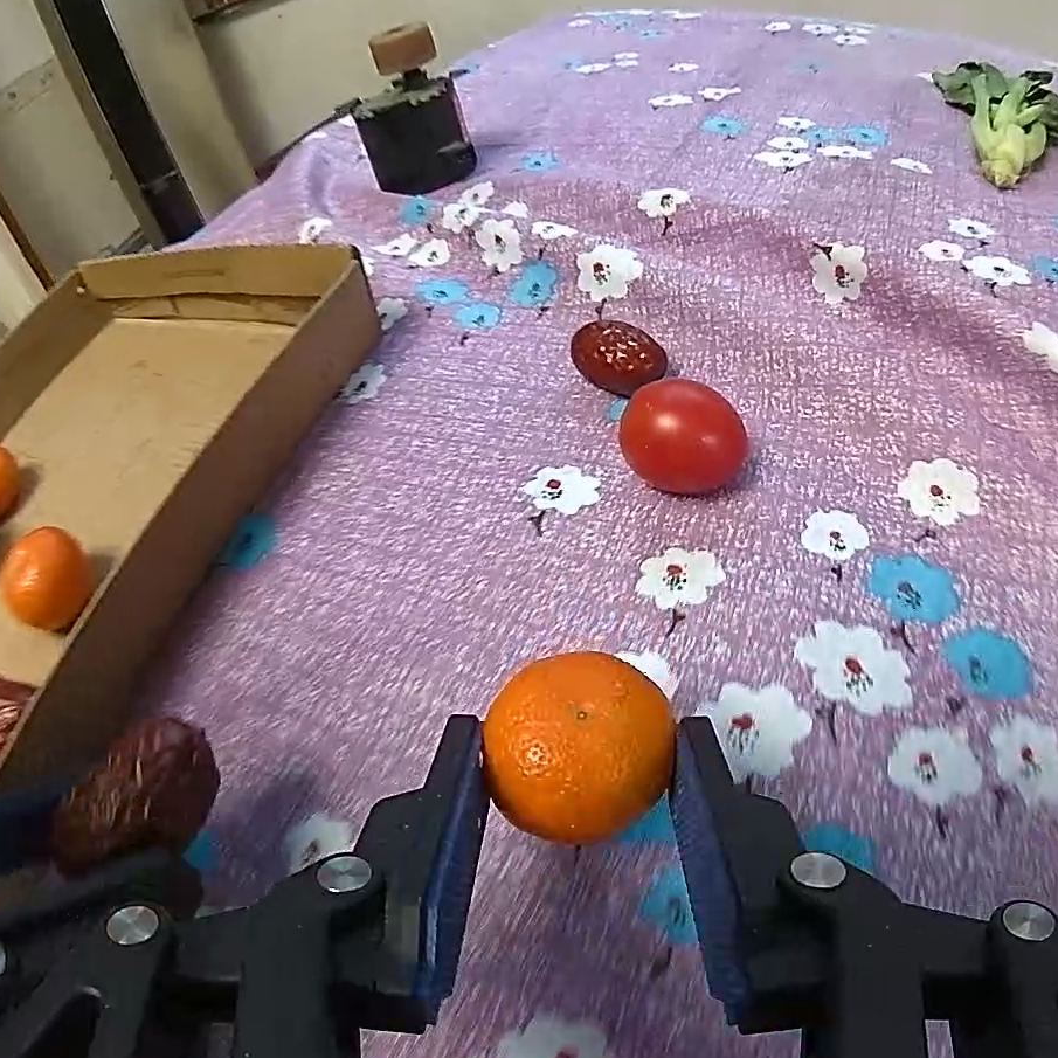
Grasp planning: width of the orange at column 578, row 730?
3 centimetres
